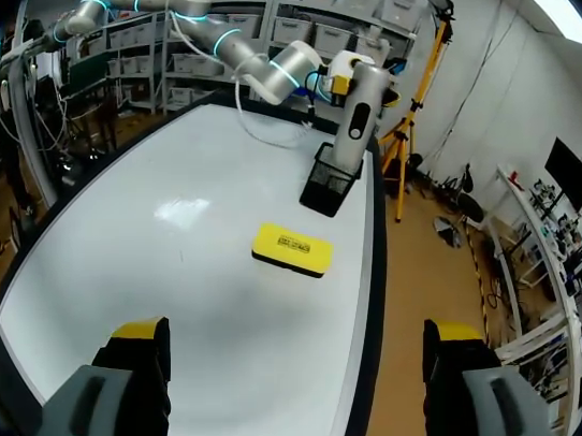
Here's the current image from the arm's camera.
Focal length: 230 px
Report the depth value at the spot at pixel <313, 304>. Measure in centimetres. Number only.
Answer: 28.5
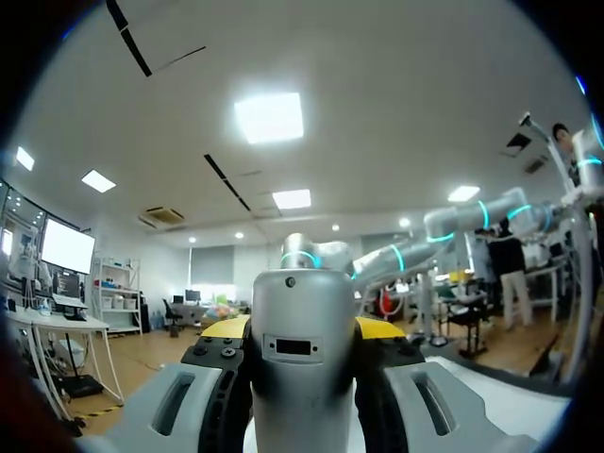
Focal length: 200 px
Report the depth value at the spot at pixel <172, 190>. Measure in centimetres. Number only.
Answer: 257.4
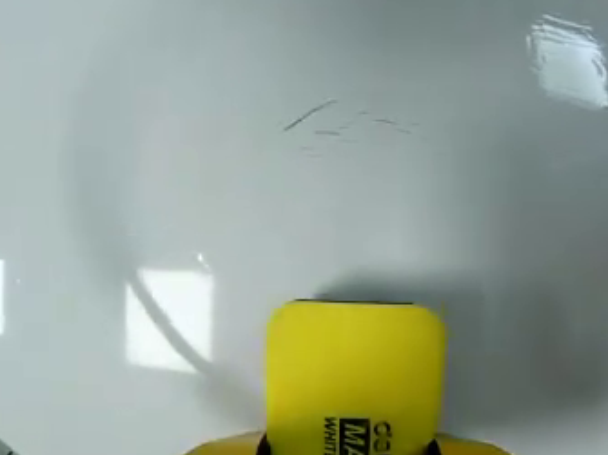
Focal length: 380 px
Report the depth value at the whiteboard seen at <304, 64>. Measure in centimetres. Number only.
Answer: 14.9
